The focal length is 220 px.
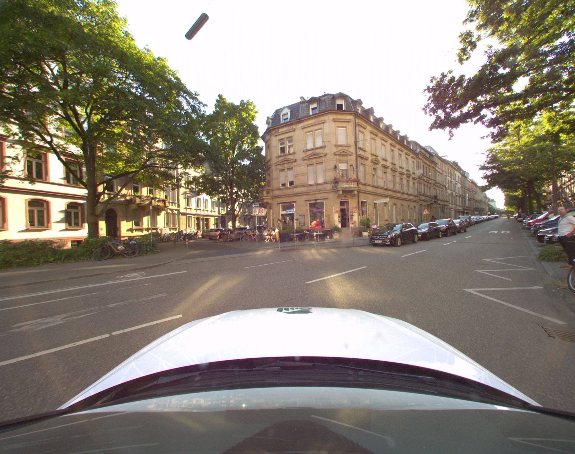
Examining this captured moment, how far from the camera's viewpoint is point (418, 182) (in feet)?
117

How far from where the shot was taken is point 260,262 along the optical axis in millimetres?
9728

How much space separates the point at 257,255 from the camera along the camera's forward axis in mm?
12731

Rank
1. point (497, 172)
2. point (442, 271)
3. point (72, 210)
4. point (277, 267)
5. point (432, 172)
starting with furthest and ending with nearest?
point (432, 172) > point (497, 172) > point (72, 210) > point (277, 267) > point (442, 271)

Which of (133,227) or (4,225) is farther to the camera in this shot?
(133,227)

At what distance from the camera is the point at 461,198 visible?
64046mm

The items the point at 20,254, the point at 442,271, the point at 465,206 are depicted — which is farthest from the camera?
the point at 465,206

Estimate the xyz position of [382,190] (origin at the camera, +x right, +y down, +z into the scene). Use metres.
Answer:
(10.95, -4.24, 25.97)

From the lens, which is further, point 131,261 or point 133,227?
point 133,227

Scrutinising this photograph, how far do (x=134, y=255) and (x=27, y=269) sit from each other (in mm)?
3799

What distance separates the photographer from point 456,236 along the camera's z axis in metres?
18.7

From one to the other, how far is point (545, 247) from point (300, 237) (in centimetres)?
1640

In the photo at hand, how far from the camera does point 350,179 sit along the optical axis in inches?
798

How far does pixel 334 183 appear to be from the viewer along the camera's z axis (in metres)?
21.3

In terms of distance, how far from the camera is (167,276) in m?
7.33

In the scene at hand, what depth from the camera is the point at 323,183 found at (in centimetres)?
2168

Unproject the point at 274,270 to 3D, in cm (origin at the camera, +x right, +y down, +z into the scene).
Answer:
(-61, 155, 760)

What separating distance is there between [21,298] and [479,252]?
16.1 meters

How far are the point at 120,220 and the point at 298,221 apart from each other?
1957 centimetres

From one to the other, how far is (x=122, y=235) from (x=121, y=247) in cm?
1269

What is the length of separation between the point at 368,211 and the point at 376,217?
8.99 ft

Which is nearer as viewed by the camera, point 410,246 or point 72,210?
point 410,246

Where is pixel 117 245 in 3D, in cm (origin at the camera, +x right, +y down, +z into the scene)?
(-995, 114, 1228)
